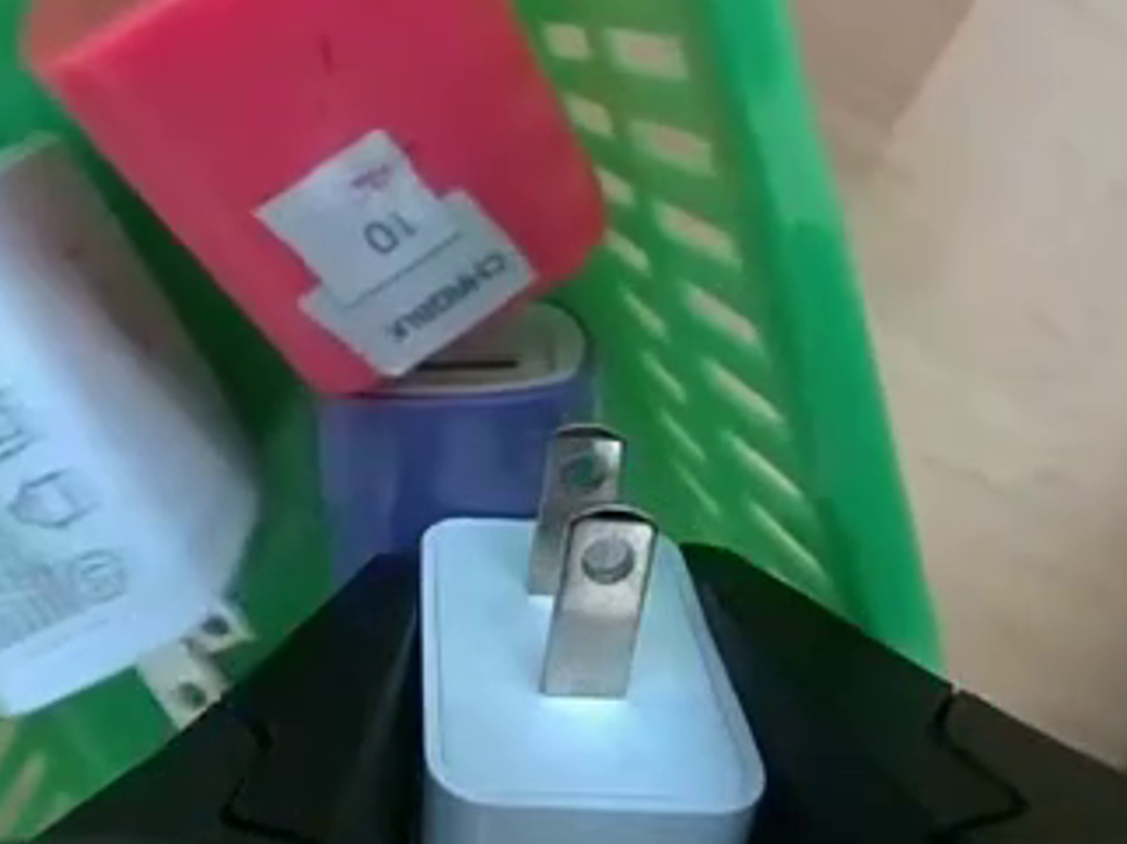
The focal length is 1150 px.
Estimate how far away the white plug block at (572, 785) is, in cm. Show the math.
Real size: about 2.2 cm
Edges: (423, 780), (759, 792)
Apparent size = sqrt((759 - 423)^2 + (792 - 780)^2) = 336 px
Distance from the camera = focal length * real size / apparent size = 1150 * 2.2 / 336 = 7.5 cm
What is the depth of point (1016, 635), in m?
0.152
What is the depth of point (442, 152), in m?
0.086
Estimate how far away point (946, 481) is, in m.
0.143
